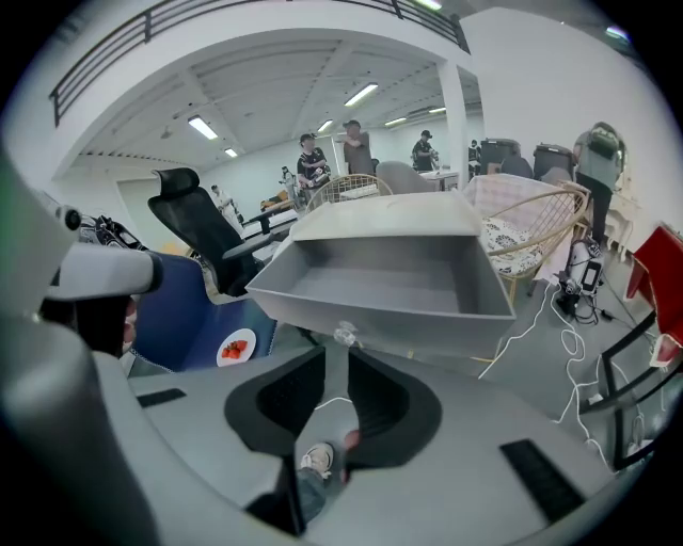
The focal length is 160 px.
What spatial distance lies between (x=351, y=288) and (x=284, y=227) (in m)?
1.529

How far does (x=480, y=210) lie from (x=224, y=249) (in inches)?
64.04

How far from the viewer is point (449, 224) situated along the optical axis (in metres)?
0.150

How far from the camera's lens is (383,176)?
962 mm

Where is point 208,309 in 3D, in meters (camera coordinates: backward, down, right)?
(-0.624, 0.187, -0.617)

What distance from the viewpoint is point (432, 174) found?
2167mm

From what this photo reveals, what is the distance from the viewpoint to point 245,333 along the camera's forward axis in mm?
478

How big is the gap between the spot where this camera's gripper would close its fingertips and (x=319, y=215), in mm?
225

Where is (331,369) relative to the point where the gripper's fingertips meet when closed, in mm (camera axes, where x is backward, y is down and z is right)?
(-659, 468, -39)

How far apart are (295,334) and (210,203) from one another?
1.051 m

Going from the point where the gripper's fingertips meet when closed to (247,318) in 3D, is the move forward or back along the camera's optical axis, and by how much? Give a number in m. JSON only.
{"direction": "forward", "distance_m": 0.446}

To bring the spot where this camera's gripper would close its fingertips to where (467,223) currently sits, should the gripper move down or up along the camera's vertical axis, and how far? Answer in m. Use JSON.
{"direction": "up", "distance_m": 0.103}

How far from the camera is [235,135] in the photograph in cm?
318.0

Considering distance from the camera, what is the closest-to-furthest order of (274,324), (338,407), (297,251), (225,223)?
(297,251) < (274,324) < (338,407) < (225,223)

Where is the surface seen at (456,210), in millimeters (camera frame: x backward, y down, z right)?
(-172, -76, 147)

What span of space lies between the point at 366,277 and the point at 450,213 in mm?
139

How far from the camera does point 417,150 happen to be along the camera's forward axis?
10.202 ft

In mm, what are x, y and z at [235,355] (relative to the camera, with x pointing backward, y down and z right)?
(-399, 256, -313)

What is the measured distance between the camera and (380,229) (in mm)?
168

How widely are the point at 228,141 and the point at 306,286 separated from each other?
5.650 meters

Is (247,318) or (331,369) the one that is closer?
(247,318)

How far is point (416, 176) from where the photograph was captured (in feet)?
2.803

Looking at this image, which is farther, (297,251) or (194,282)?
(194,282)

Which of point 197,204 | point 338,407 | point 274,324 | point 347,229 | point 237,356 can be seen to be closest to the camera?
point 347,229

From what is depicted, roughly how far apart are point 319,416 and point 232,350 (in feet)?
1.652

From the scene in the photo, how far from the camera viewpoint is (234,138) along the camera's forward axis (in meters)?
3.135

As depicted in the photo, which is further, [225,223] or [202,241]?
[225,223]
